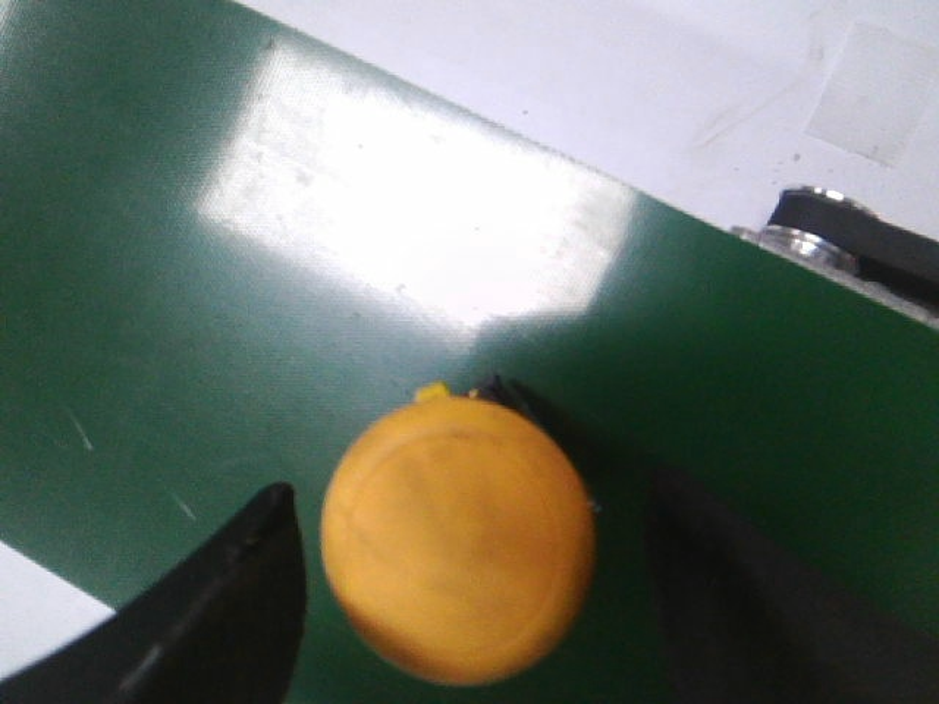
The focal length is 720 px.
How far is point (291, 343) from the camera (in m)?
0.176
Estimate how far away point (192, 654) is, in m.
0.074
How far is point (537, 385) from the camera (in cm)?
16.9
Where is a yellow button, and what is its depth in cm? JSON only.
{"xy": [458, 531], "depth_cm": 10.5}
